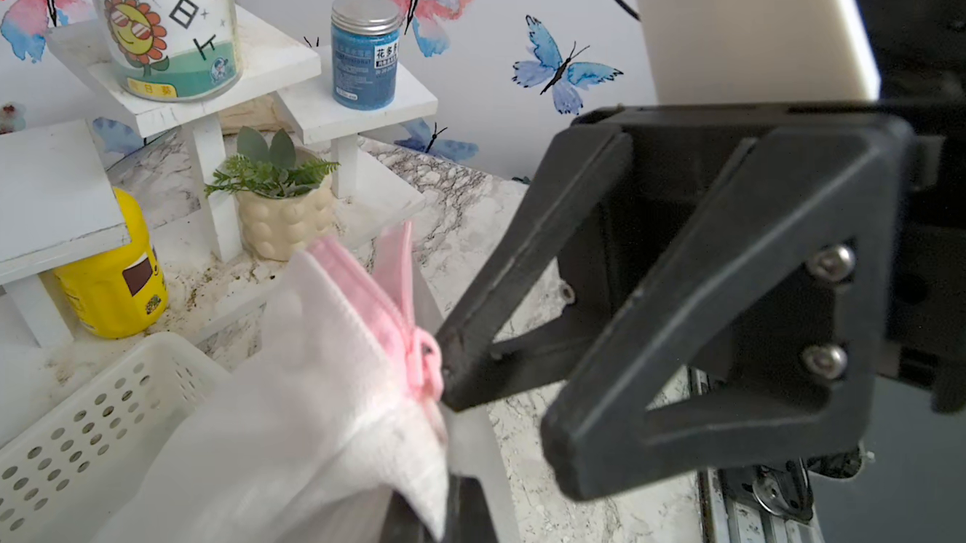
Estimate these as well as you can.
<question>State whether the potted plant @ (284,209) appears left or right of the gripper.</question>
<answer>left</answer>
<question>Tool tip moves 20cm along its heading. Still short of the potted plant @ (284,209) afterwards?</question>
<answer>yep</answer>
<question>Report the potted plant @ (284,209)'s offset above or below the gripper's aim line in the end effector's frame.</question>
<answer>down by 11.9cm</answer>
